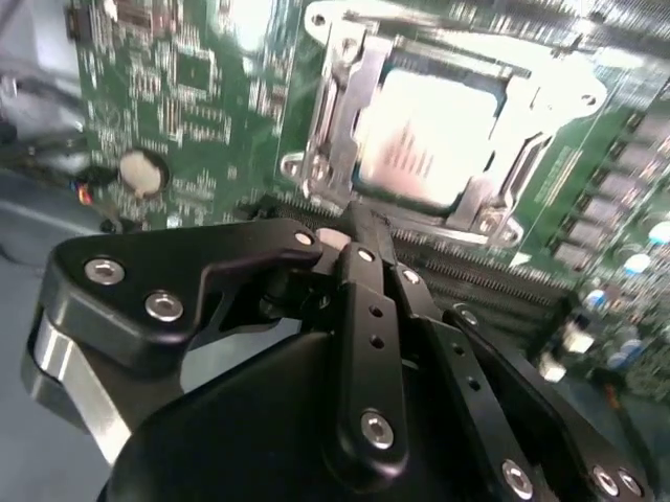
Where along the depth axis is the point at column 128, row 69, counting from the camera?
16.7 cm
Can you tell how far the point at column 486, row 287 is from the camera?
18.5 cm
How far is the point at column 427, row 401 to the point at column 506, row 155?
10.1 cm
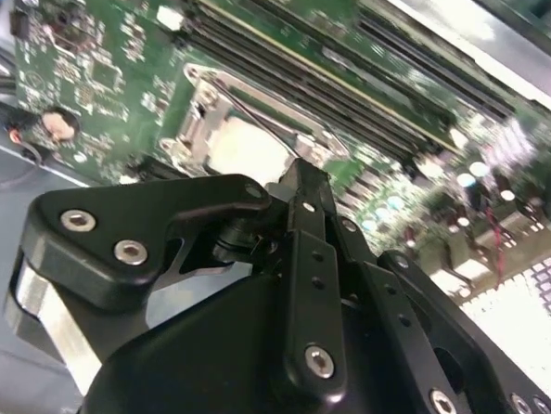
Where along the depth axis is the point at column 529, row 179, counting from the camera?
20.7 cm
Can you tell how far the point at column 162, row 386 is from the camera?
5.5 cm
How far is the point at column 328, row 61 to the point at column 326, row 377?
13.3 cm
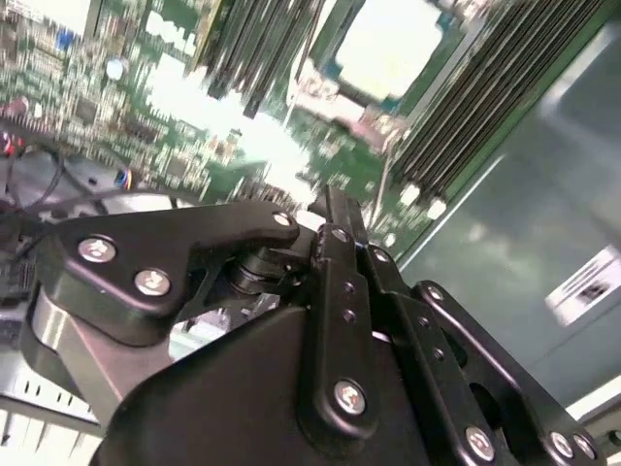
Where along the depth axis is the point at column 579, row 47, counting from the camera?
20.2 cm
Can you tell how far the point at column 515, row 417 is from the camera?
8.8 cm
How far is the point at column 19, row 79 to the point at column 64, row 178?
6.0 cm
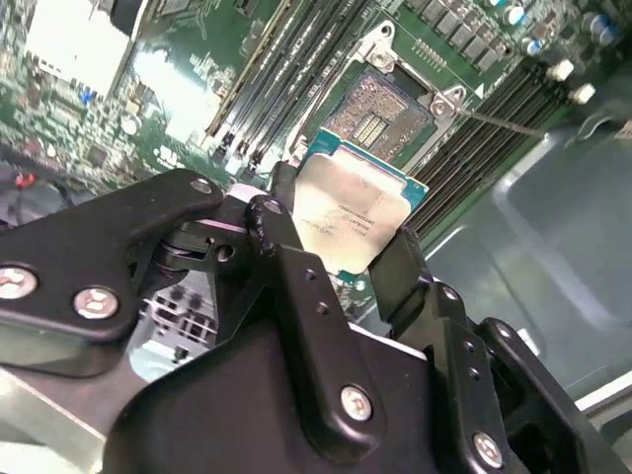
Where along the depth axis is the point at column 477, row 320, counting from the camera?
21.9 cm
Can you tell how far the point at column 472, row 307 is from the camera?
22.7 cm
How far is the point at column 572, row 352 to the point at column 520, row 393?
9.0 cm
